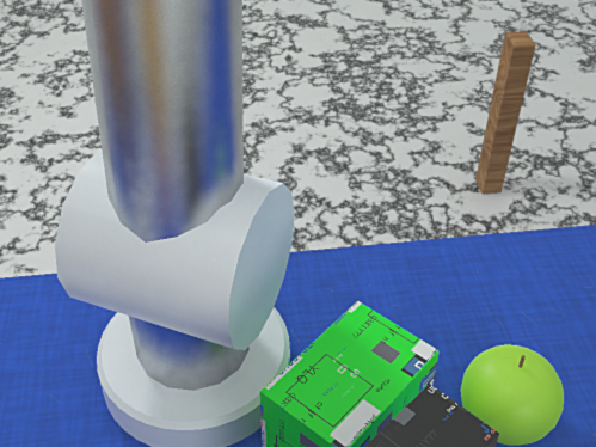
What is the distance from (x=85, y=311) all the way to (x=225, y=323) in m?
0.230

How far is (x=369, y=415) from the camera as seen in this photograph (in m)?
0.473

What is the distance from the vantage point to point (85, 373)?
0.587 m

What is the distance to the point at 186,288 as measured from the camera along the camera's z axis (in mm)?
443

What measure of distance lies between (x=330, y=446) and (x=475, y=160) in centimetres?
144.6

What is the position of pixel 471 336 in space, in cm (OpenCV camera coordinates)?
(13.5, 8.8, 61.8)

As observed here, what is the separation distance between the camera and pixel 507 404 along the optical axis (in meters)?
0.509

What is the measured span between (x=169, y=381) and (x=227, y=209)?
152 millimetres

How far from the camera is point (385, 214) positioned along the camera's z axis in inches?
66.28

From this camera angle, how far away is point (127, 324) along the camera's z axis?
57.7 centimetres

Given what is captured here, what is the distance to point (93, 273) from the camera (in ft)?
1.521

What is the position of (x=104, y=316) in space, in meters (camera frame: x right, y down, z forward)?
(-0.156, 0.075, 0.629)

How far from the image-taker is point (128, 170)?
422 mm

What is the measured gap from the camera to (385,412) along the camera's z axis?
48.1 centimetres

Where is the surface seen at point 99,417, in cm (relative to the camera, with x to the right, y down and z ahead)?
(-14.2, 13.9, 55.8)

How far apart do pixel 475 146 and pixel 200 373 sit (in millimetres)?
1455

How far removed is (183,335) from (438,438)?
0.668 feet
